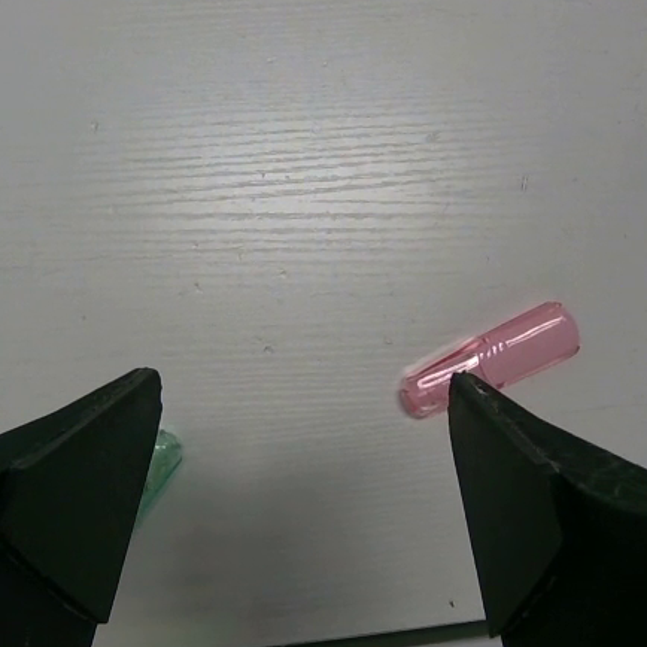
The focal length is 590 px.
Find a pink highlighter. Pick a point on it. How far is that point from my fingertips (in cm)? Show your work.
Where the fingertips would meet: pixel (301, 383), depth ≈ 14.9 cm
Pink highlighter: pixel (491, 357), depth ≈ 26.2 cm
Forward = object depth − fingertip depth = 26.2 − 14.9 = 11.3 cm
Right of the fingertips ≈ 8.1 cm
Down from the fingertips ≈ 0.1 cm
Distance = √(forward² + right² + down²) = √(11.3² + 8.1² + 0.1²) = 13.9 cm
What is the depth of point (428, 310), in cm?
27.0
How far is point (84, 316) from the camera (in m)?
0.253
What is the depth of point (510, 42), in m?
0.276
